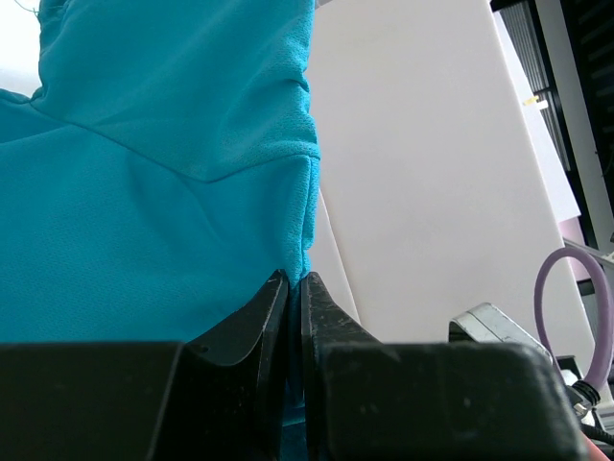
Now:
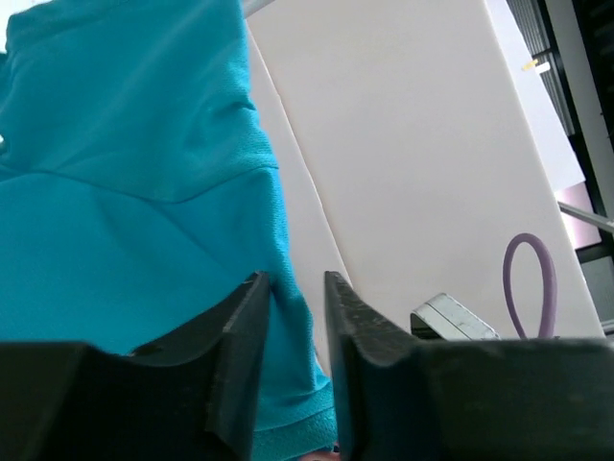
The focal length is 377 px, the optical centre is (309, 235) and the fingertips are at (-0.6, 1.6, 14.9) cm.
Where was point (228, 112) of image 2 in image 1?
[278, 90]
